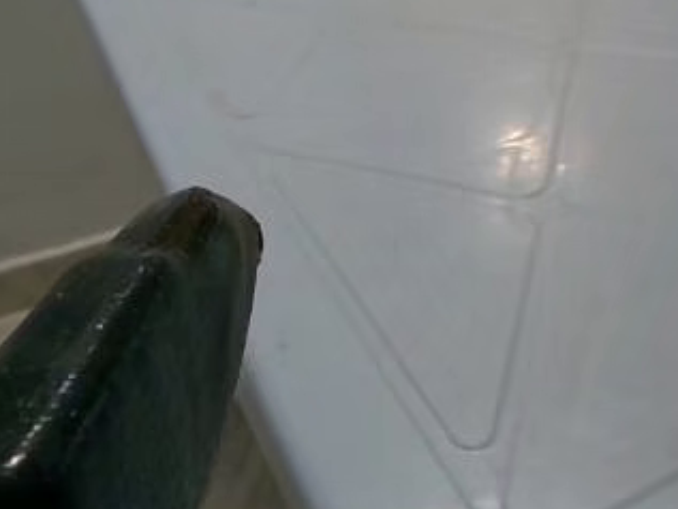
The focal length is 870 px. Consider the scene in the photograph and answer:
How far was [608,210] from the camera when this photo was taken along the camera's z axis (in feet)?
0.834

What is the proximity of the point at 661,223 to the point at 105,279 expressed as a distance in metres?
0.204

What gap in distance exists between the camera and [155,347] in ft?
0.250

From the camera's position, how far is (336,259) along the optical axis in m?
0.251

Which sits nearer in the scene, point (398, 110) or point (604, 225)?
point (604, 225)

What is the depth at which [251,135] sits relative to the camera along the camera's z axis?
314 mm

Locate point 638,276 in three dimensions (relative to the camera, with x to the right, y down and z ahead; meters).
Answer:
(0.081, 0.006, 0.229)

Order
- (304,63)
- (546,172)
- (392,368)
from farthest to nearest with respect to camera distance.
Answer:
(304,63) → (546,172) → (392,368)

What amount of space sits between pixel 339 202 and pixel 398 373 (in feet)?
0.253

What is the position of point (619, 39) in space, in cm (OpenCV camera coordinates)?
(11.6, -8.9, 34.6)

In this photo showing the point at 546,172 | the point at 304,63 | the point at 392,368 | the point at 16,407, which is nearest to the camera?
the point at 16,407

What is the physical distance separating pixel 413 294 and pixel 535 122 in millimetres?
99

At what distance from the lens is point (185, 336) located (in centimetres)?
8.4

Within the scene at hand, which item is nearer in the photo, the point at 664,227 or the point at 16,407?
the point at 16,407

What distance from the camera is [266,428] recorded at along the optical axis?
0.212 meters

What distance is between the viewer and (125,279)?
0.255 feet

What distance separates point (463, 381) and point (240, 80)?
0.185m

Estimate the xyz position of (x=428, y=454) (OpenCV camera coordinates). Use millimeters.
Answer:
(20, 43, 193)

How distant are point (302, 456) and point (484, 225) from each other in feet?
0.305

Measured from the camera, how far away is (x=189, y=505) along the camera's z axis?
0.089 m

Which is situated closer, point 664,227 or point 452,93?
point 664,227

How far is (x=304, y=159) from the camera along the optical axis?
297 mm

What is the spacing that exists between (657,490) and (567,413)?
2.7cm
